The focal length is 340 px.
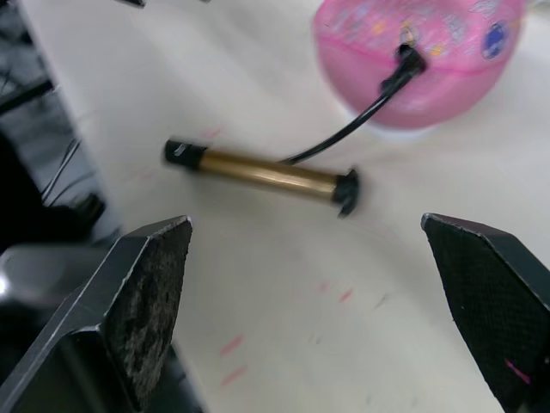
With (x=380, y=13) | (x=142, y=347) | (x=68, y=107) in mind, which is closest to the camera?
(x=142, y=347)

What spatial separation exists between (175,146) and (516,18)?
281 millimetres

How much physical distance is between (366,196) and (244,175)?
0.113 meters

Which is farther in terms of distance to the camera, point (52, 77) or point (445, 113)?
point (52, 77)

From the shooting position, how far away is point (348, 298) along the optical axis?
0.266 meters

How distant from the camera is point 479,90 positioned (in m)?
0.260

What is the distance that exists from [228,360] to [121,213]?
17.4cm

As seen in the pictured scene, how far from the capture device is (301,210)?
309mm

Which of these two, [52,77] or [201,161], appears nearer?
[201,161]

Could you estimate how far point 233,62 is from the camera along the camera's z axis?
431 millimetres

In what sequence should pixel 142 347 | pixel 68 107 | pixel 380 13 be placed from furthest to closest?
pixel 68 107 → pixel 380 13 → pixel 142 347

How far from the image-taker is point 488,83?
259 millimetres

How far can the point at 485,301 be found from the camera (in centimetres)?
7.2

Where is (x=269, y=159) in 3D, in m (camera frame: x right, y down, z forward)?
(-0.006, -0.046, 0.343)

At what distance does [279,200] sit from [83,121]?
10.42 inches

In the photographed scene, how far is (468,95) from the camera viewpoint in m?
0.260

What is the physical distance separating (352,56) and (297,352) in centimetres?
23.9

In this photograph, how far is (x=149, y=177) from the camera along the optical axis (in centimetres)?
34.5

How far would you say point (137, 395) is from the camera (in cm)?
6.3

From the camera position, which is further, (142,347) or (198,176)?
(198,176)

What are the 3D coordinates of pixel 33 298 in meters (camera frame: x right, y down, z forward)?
(-0.260, 0.100, 0.359)

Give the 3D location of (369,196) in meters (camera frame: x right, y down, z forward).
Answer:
(0.086, -0.008, 0.310)

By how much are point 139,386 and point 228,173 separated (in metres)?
0.248
